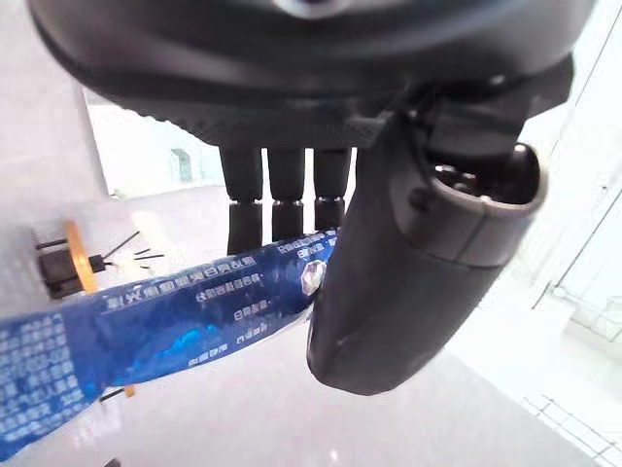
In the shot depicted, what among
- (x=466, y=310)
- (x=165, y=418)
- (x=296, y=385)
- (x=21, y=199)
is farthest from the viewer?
(x=296, y=385)

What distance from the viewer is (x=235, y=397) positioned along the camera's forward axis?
2.105 ft

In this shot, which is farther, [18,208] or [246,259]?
[18,208]

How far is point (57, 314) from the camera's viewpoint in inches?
2.75

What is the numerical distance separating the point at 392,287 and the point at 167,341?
2.29 inches

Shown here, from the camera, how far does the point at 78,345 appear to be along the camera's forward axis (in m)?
0.07

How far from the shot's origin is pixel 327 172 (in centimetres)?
12.7

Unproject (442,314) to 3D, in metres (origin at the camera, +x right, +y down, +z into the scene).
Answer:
(0.028, 0.015, 0.062)

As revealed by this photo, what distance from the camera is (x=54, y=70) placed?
1.058 ft

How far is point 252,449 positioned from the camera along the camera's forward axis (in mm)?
591

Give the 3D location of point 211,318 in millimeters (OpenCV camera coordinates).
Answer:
(-28, 20, 83)

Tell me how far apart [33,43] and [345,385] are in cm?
45.1

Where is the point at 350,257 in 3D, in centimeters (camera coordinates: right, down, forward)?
(0.9, 0.3, 6.6)

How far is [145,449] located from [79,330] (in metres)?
0.65

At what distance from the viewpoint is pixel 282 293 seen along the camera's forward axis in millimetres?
97

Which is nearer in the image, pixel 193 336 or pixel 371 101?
pixel 371 101

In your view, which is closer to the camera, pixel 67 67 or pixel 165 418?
pixel 67 67

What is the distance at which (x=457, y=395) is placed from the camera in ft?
2.51

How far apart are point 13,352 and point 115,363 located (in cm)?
2.0

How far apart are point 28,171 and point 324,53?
0.46 meters

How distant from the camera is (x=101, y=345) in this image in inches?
2.75

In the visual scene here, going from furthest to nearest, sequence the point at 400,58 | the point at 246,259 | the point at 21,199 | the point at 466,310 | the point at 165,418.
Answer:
the point at 165,418 > the point at 21,199 > the point at 246,259 > the point at 466,310 > the point at 400,58
